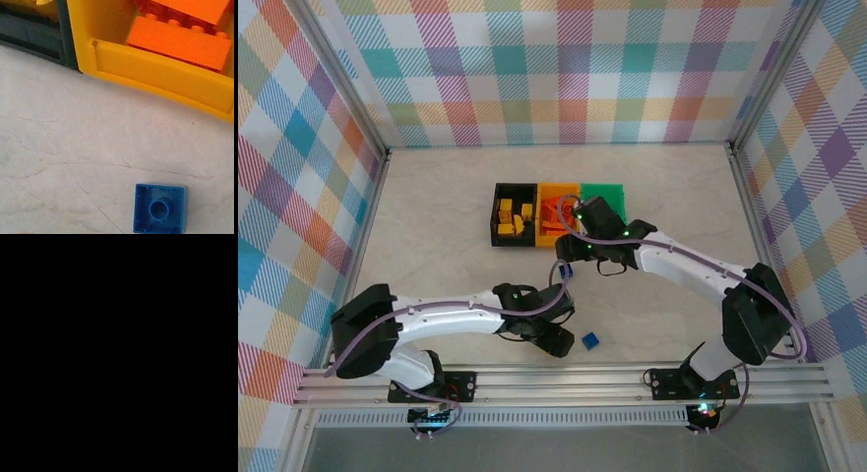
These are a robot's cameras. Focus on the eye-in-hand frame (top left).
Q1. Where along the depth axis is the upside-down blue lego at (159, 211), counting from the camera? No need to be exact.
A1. about 19 cm

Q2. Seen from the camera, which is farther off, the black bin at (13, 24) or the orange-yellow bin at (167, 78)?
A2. the black bin

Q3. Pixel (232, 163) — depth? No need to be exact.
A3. about 20 cm

